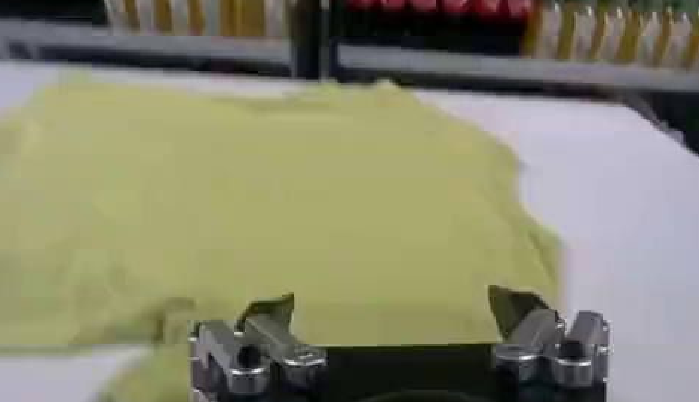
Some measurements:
Camera-to-spot at (82,371) range (mm)?
About 247 millimeters.
Need depth of the spot at (150,233) from the camera. (Unit: mm)
About 353 millimeters.
Please verify whether the lens is less than 700 millimeters from the spot at (563,266). (yes/no)
Yes.
Which is the more distant of the spot at (115,260) and the spot at (92,377)?
The spot at (115,260).
Which is nearest the camera out of the spot at (355,263) and the spot at (73,107)?
The spot at (355,263).
